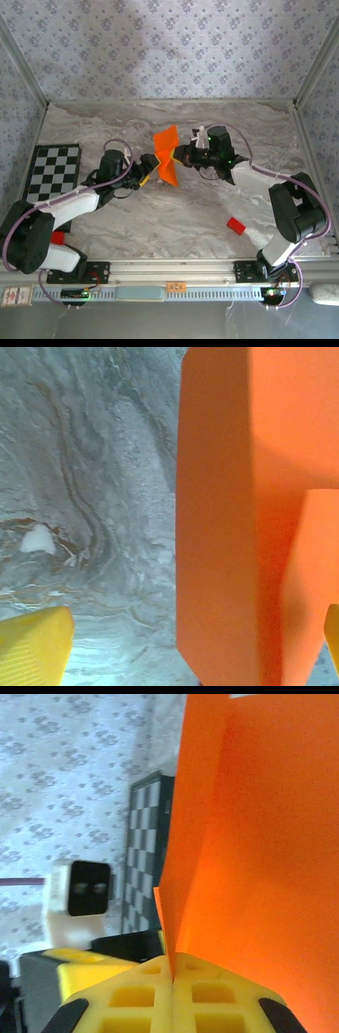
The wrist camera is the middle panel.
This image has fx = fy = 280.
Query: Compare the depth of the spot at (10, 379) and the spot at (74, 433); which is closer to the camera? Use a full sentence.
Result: Comparing the spot at (10, 379) with the spot at (74, 433), the nearer to the camera is the spot at (10, 379).
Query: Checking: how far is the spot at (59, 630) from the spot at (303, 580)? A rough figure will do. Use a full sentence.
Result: A string stretched from the spot at (59, 630) to the spot at (303, 580) would measure 3 in.
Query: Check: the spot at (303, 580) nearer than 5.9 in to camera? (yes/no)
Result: Yes
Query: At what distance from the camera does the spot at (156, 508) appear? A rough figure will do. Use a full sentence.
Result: From the viewpoint of this photo, the spot at (156, 508) is 11 in away.
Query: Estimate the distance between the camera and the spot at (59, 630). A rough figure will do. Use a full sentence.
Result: The z-distance from the camera to the spot at (59, 630) is 3 in.
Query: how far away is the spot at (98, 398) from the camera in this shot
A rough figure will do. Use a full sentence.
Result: The camera sees the spot at (98, 398) at a depth of 8 in.
